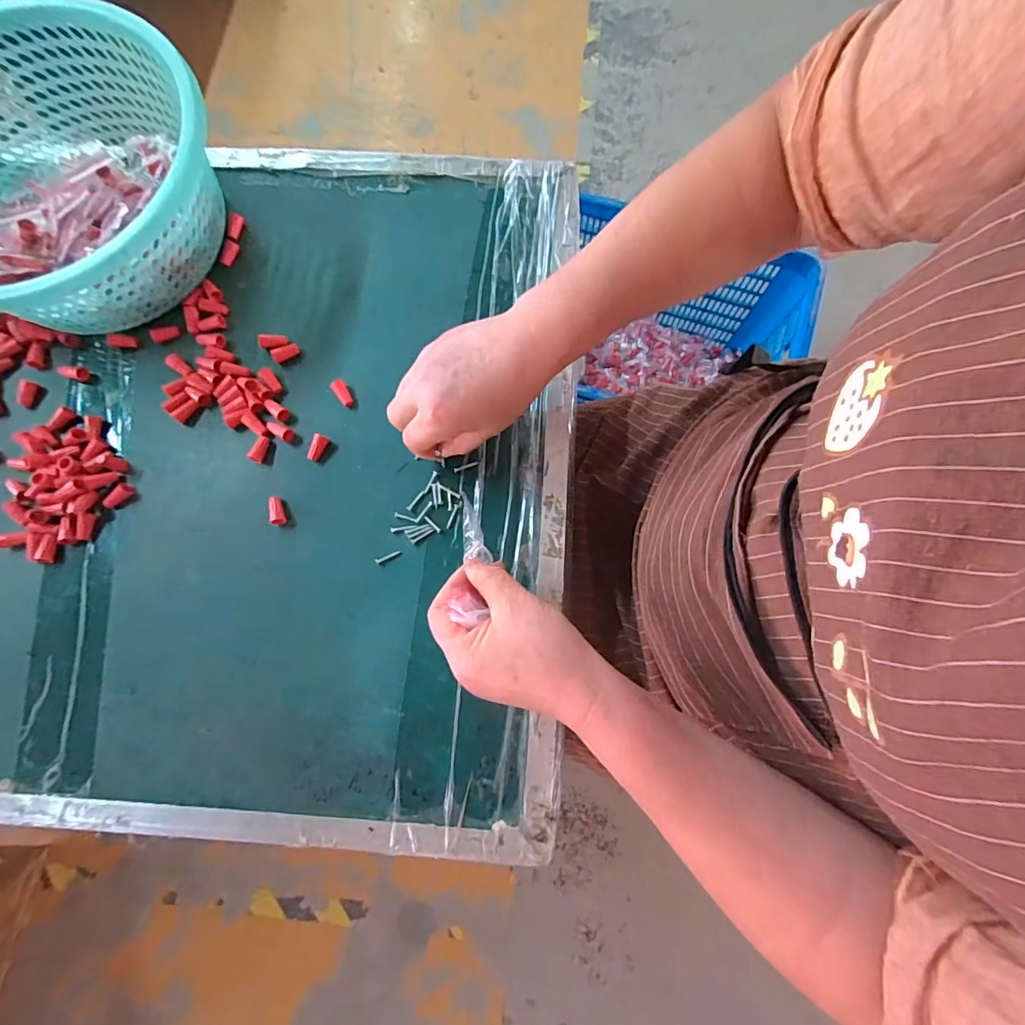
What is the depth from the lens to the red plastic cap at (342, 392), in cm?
42.4
